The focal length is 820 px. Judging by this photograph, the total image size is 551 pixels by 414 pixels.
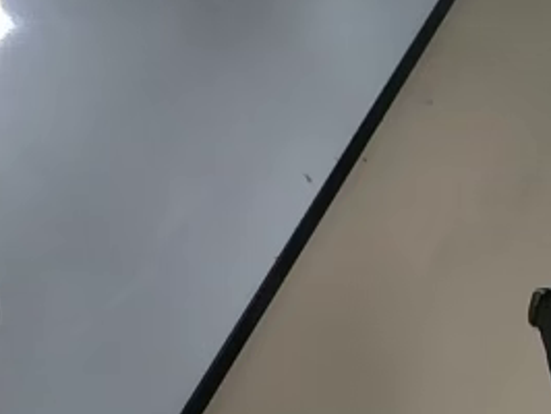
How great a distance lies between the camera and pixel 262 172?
183 millimetres

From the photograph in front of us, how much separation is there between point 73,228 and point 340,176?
0.07 meters

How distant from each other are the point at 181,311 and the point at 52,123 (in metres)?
0.04

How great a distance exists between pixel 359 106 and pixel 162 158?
0.188 feet

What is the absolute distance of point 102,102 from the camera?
0.17m

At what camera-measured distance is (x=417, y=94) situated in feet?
0.73

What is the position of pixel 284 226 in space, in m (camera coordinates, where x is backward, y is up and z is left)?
(-0.182, -0.004, -0.002)

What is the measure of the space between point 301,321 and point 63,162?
6.6cm

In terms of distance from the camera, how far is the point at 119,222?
0.16 m

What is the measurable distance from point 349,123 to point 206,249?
5.3cm

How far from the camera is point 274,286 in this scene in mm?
178

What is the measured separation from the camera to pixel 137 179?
0.17 m

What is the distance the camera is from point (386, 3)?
21.7cm

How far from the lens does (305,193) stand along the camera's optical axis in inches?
7.39

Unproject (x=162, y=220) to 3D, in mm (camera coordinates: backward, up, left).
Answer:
(-166, -3, 23)

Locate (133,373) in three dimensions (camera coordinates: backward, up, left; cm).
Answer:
(-15.4, -3.2, 2.7)

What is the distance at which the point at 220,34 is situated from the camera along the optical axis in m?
0.18

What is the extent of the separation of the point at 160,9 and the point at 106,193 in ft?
0.14
